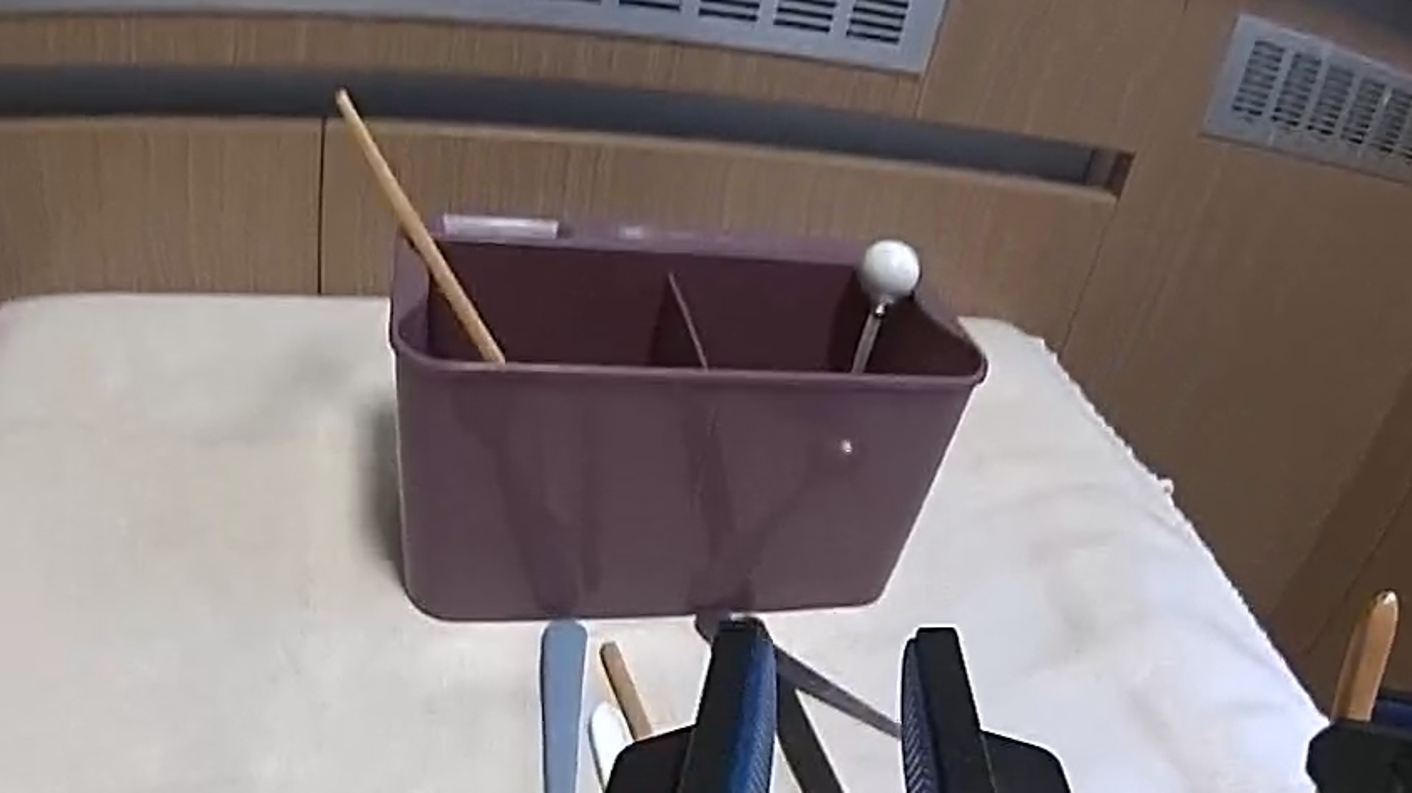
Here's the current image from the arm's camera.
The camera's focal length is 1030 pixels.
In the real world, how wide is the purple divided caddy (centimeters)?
About 17.5 cm.
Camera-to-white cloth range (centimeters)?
About 25.4 cm.
